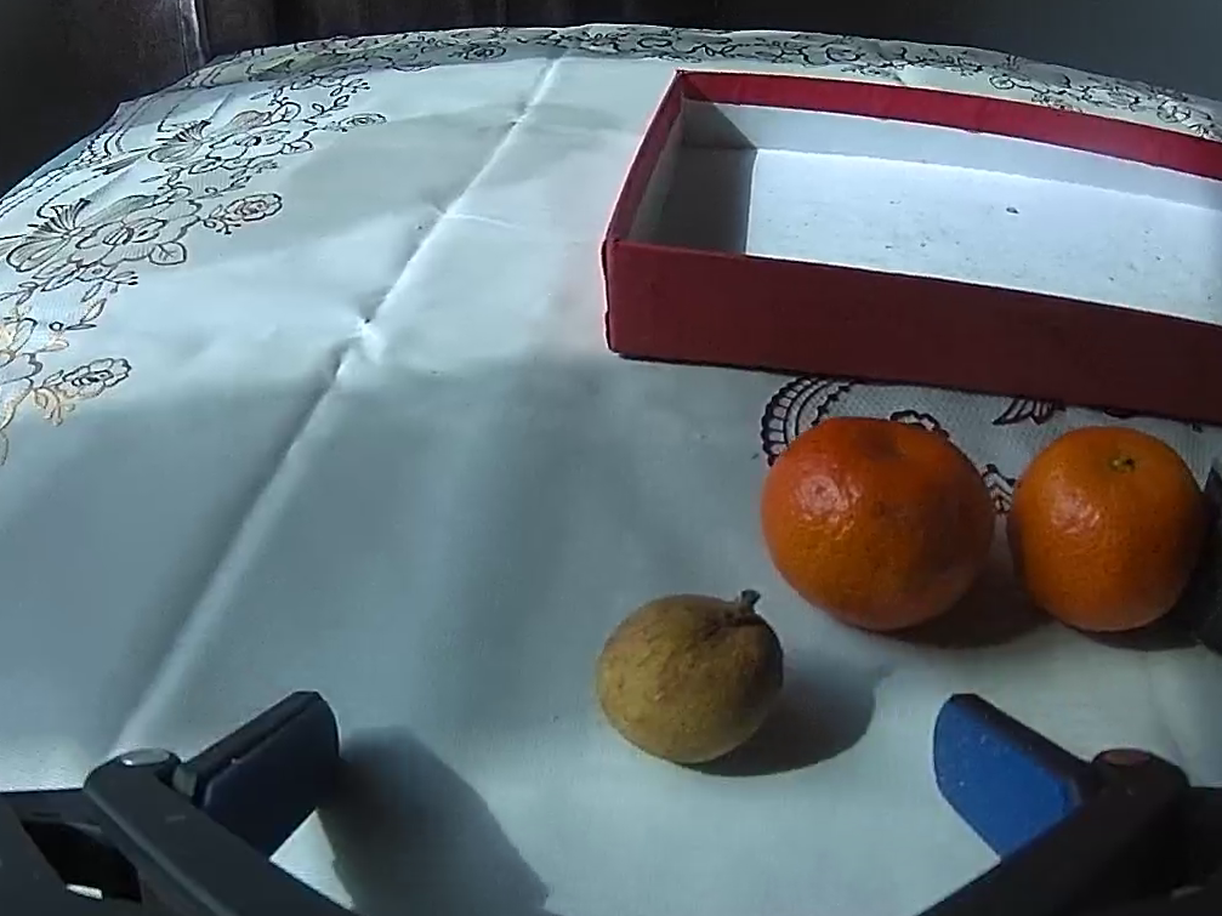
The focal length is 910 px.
**Could you tell me the width of the brown fruit at <693, 672>?**
around 0.030 m

**Which sits closer to the camera, the patterned cloth or the brown fruit at <693, 672>, in this frame?**
the brown fruit

